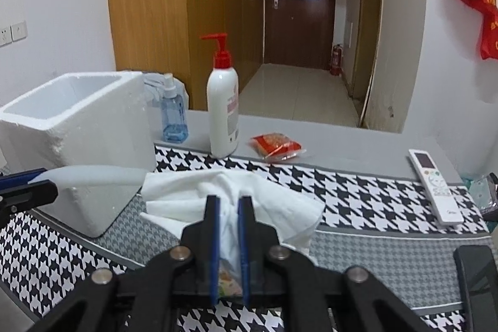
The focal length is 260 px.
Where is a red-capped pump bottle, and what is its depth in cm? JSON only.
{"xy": [222, 83], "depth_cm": 37.1}
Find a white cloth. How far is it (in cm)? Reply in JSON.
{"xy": [176, 196], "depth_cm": 14.3}
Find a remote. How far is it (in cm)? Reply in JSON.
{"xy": [432, 176], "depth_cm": 32.5}
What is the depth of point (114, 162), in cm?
30.0
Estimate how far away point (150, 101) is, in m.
1.297
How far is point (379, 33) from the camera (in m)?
1.601
